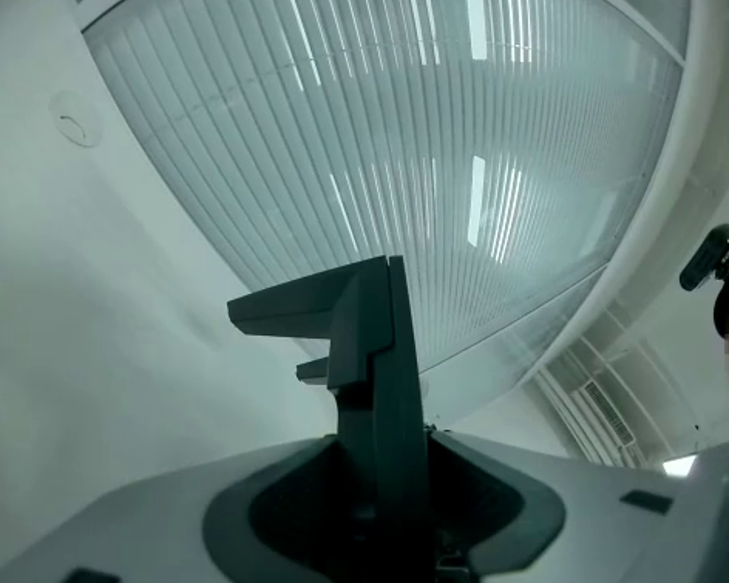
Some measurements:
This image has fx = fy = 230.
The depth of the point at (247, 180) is 0.289 m.
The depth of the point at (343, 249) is 0.419 m.
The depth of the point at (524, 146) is 0.379 m.
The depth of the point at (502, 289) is 0.704 m.
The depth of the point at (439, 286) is 0.581 m.
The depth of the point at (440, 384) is 1.078 m.
